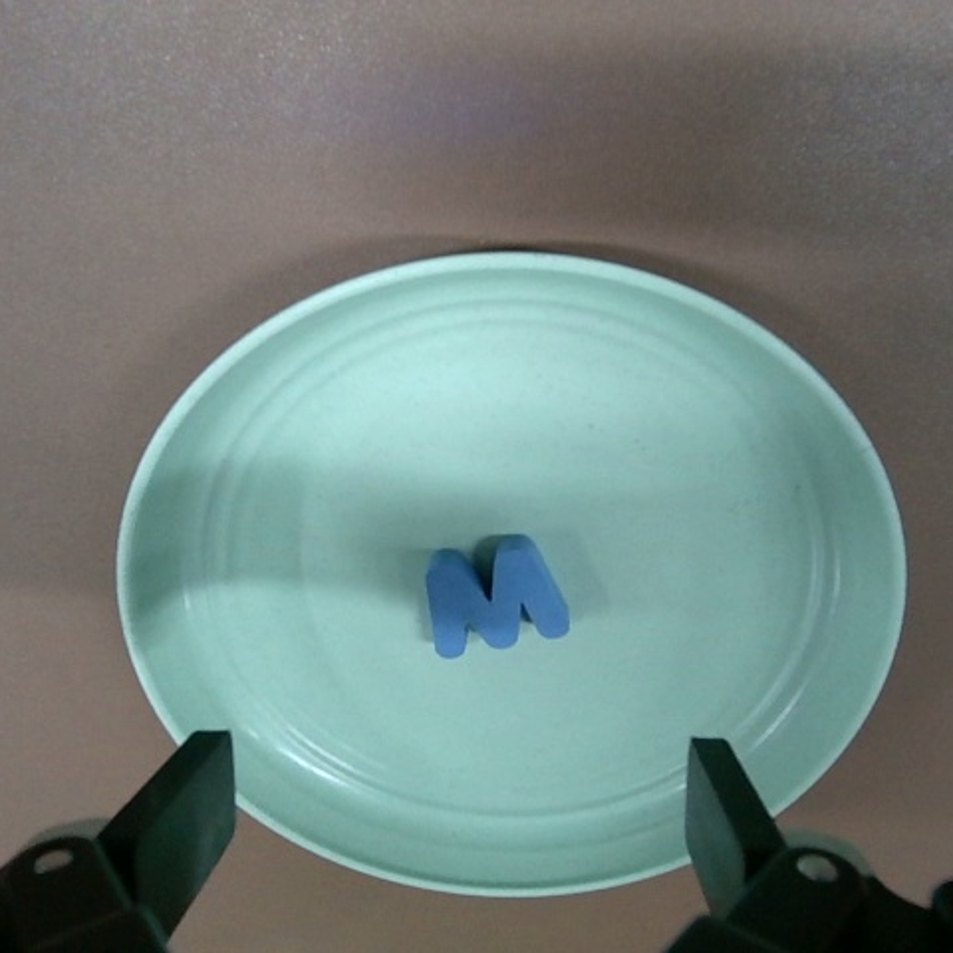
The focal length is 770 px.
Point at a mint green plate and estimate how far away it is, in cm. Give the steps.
Pixel: (703, 419)
Edges: (118, 574), (906, 574)
Span in the image = 906 - 118 = 788 px
Physical span ≈ 19.4 cm
Distance from the camera = focal length × physical span / span in the image = 770 × 19.4 / 788 = 19.0 cm
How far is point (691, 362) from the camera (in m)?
0.184
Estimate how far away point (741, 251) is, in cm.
18.1
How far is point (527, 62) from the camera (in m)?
0.163
